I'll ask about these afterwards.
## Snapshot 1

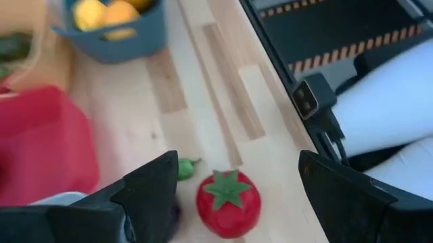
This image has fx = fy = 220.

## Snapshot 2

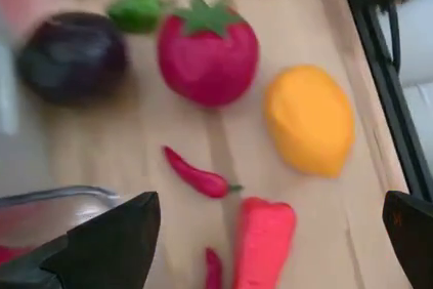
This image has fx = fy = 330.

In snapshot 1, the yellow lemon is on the left.
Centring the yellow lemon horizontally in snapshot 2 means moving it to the left.
